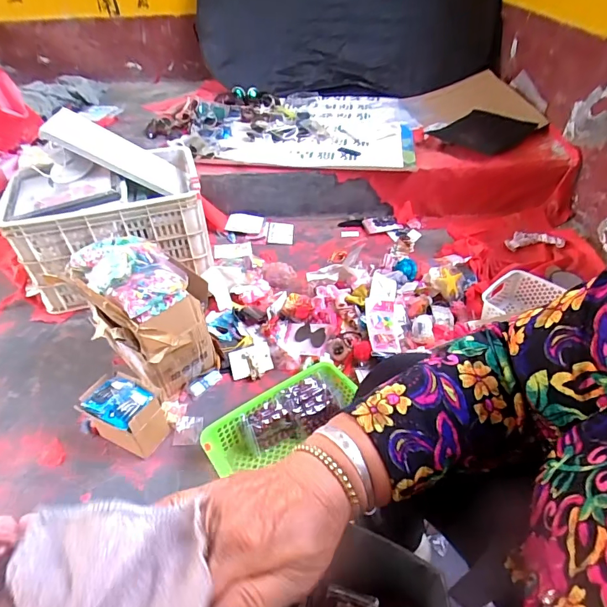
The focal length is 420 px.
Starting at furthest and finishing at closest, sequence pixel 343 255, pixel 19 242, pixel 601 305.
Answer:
pixel 343 255 > pixel 19 242 > pixel 601 305

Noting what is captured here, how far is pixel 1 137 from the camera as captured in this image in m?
1.58

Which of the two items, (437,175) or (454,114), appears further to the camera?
(454,114)

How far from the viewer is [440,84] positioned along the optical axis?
2.02 meters

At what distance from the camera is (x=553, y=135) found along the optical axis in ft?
5.13

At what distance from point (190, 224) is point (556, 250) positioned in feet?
3.88

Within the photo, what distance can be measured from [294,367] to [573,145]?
1322 millimetres

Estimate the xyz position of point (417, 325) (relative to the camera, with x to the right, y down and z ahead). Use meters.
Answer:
(0.278, 0.055, 1.015)

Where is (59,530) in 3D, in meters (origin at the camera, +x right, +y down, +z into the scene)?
(-0.131, 0.122, 0.223)

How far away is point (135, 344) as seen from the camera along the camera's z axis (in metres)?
0.81

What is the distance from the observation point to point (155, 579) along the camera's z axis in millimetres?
207

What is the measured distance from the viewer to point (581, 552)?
226 mm

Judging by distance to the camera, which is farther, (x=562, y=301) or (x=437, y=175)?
(x=437, y=175)

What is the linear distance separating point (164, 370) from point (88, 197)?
52.5 cm

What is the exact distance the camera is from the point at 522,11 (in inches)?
67.38

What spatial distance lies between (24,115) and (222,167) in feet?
2.54

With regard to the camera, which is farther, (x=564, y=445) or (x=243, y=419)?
(x=243, y=419)

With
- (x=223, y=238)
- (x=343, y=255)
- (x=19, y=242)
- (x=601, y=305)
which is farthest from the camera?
(x=223, y=238)

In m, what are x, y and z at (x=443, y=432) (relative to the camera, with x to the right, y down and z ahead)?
(0.101, 0.093, 0.300)

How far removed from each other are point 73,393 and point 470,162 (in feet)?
4.60

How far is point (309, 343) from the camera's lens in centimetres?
104.4

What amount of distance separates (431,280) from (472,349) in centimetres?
88.5

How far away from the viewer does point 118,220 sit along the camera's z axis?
111.0 centimetres
